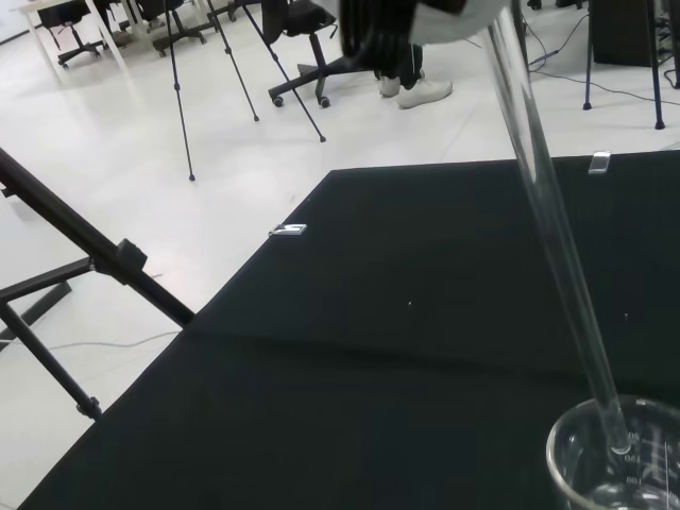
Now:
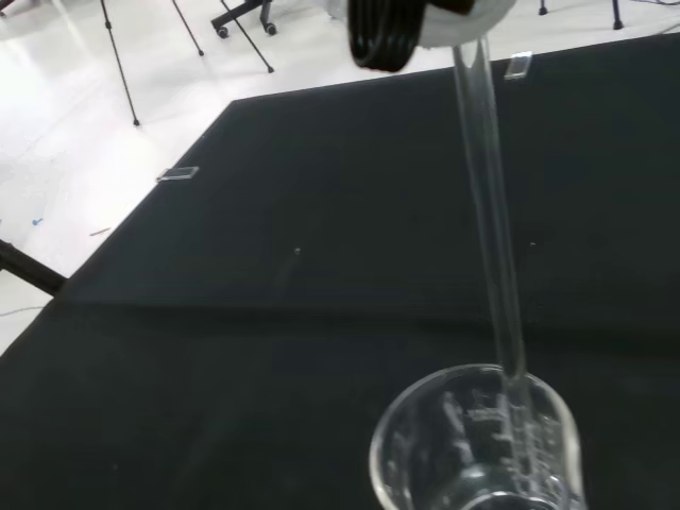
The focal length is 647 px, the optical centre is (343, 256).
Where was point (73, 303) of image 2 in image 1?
[206, 333]
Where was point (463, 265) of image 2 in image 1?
[565, 328]
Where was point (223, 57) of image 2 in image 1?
[277, 124]
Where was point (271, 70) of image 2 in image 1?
[323, 140]
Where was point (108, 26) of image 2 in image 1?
[177, 87]
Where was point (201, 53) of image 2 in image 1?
[256, 119]
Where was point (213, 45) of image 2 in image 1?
[268, 112]
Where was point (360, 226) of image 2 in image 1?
[466, 288]
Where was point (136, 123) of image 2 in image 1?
[192, 179]
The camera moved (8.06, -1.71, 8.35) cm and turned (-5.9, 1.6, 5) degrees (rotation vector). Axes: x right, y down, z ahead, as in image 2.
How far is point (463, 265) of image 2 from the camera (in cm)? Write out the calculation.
In image 1: (565, 328)
Lens distortion: small
Without the rotation = (565, 328) rotated by (5.9, -1.6, -5) degrees = (546, 242)
Disparity in x = 546 − 463 = 83 px
Pixels from centre = 546 − 343 = 203 px
Depth = (focal length × move right − pixels from centre × move ahead) / disparity = (647 × 8.06 − 203 × 8.35) / 83 = (5214.82 − 1695.05) / 83 = 3519.77 / 83 = 42.4 cm
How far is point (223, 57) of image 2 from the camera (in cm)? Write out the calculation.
In image 1: (277, 124)
Lens distortion: small
Without the rotation = (277, 124) rotated by (5.9, -1.6, -5) degrees = (242, 60)
Disparity in x = 242 − 223 = 19 px
Pixels from centre = 242 − 343 = -101 px
Depth = (focal length × move right − pixels from centre × move ahead) / disparity = (647 × 8.06 − (-101) × 8.35) / 19 = (5214.82 − (-843.35)) / 19 = 6058.17 / 19 = 318.9 cm
